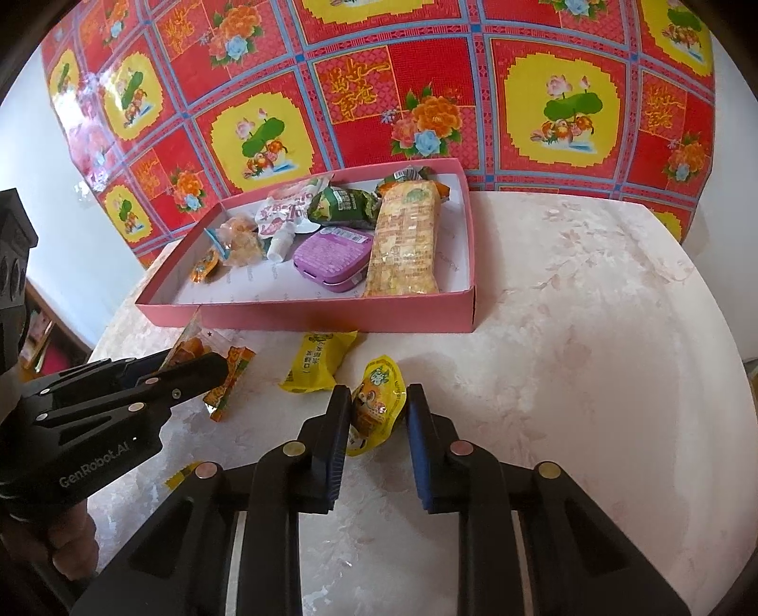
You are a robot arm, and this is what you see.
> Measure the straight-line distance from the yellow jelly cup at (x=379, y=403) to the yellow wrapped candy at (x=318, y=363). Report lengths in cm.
4.1 centimetres
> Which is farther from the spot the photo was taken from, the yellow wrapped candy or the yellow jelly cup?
the yellow wrapped candy
